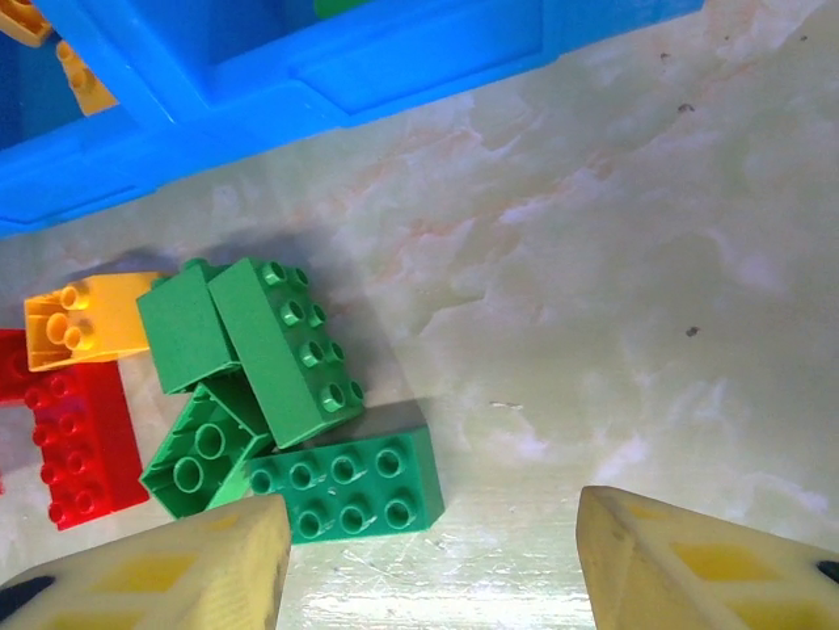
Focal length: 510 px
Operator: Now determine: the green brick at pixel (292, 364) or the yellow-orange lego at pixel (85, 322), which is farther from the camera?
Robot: The yellow-orange lego
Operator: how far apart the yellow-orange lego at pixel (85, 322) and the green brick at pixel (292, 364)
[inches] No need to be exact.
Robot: About 4 in
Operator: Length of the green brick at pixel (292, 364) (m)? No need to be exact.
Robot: About 0.06 m
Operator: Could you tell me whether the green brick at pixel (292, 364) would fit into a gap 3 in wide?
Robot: Yep
